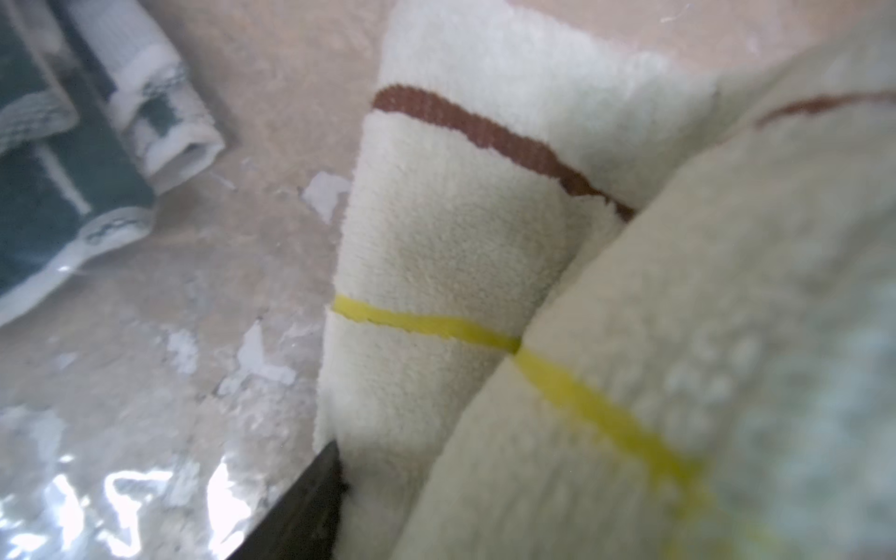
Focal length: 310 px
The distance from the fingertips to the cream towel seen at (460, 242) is 0.061 metres.
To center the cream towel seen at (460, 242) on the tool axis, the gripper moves 0.003 metres right and 0.058 metres up.
